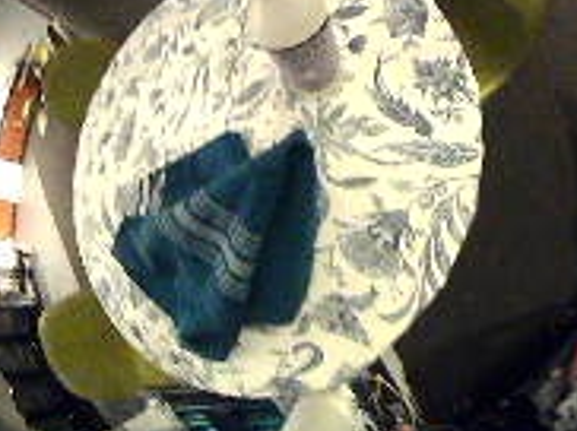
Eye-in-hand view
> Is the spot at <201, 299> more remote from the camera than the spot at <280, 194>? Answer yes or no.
Yes
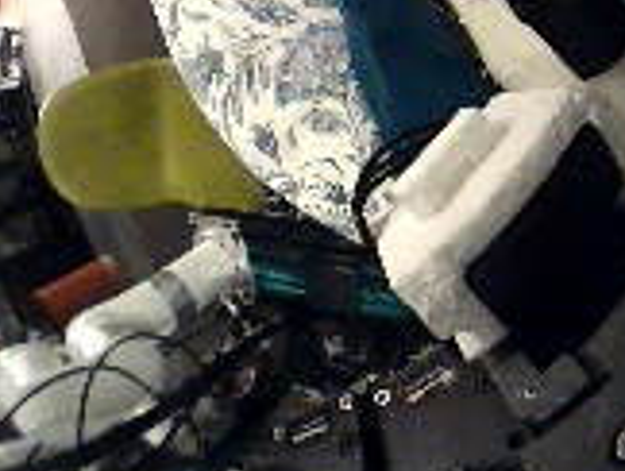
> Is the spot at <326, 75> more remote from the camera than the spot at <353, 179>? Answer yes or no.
No
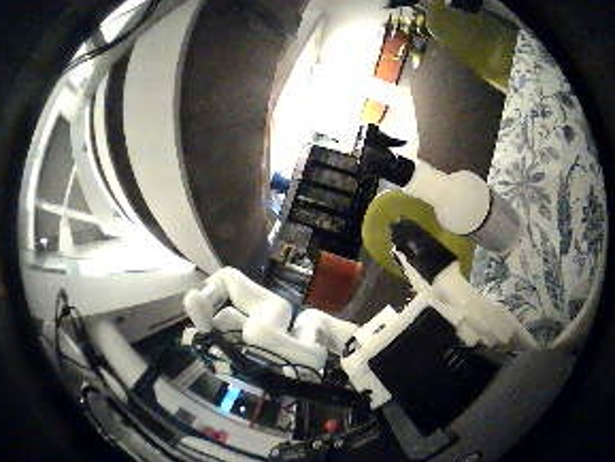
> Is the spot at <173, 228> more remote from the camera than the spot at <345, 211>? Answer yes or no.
No
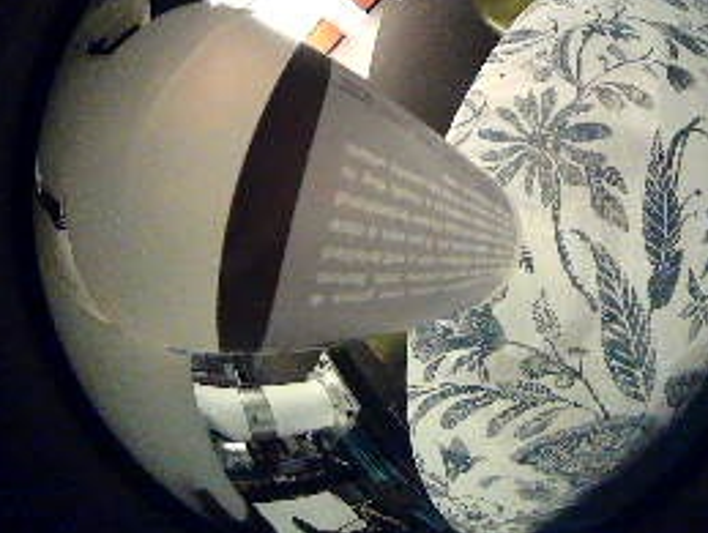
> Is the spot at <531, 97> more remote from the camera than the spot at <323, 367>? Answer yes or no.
No
